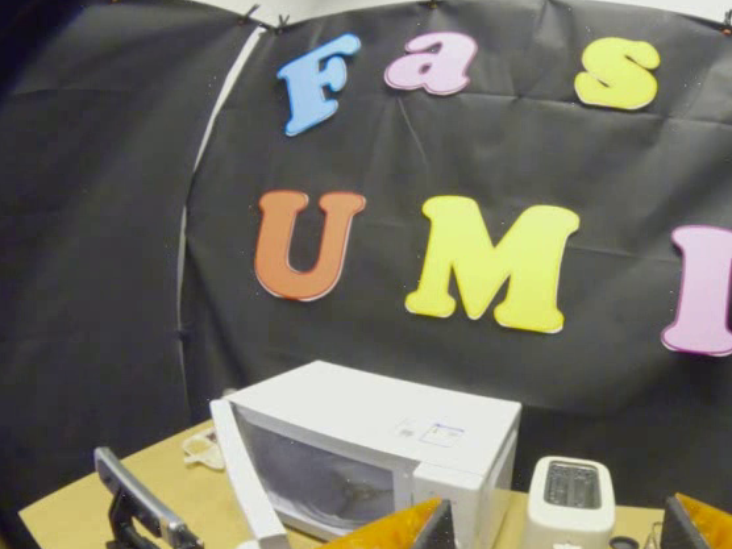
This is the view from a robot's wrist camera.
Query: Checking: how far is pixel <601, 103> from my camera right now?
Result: 813 mm
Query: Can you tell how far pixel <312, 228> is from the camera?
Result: 1126 mm
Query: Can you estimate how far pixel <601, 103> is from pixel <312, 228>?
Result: 794 mm
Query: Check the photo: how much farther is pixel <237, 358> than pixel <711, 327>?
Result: 574 mm
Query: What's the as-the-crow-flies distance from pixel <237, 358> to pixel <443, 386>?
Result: 635 mm
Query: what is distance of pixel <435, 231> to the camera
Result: 984 mm
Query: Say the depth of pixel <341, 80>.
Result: 1122 mm
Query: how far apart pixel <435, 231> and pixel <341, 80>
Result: 607 mm
